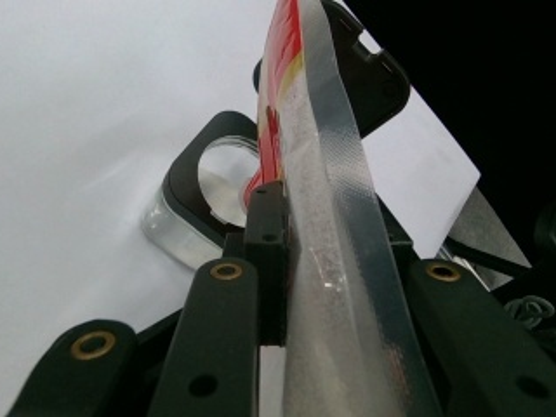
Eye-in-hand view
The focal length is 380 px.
**What depth does the camera see the surface at x=33, y=172 at (centimeters)?**
23.7

**Determine the distance from the surface at x=148, y=79 to the surface at x=33, y=172. [centimeters]**
11.3

**distance camera the surface at x=134, y=244
[centimeters]**
25.5

**The surface at x=134, y=244 to the surface at x=376, y=313, how far (centimeters)?**
21.8

**What depth would a depth sensor at the camera report for the surface at x=148, y=79 (centimeters)?**
29.7

**Tell me the distance from the viewpoint to the surface at x=376, y=313. [centimeters]**
7.0

**Tell me how far it is between the surface at x=450, y=294 and the surface at x=320, y=245. [centimeters]**
2.7

